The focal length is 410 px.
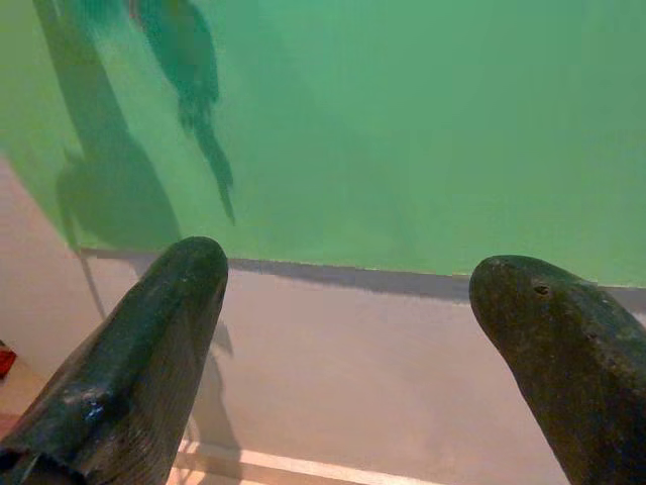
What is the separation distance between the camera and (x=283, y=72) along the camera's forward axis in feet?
0.753

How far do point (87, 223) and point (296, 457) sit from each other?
1.636ft

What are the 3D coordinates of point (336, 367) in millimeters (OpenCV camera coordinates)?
(14, 139, 441)

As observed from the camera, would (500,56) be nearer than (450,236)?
Yes

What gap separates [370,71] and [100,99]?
17.6 centimetres

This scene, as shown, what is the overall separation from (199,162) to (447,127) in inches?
6.45

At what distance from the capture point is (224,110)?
0.826 ft

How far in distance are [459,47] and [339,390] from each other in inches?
15.24

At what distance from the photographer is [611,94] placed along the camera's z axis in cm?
20.2

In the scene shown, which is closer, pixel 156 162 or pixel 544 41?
pixel 544 41

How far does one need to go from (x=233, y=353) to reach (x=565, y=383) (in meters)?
0.434

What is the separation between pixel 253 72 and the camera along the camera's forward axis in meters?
0.233

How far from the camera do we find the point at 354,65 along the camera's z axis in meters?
0.219

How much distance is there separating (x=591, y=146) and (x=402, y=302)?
7.13 inches

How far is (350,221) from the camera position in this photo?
288 mm

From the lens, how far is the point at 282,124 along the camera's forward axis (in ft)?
0.822

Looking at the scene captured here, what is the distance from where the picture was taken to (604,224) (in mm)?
249

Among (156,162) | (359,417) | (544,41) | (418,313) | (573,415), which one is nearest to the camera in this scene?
(573,415)

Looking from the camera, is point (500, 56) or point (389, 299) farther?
point (389, 299)

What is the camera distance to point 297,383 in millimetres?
485

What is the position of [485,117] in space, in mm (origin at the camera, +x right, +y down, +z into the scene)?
(88, -66, 222)

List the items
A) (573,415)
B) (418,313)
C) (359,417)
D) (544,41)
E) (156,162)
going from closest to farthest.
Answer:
(573,415), (544,41), (156,162), (418,313), (359,417)

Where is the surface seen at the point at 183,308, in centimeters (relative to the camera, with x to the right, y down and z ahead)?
(-2.4, 1.2, 7.1)
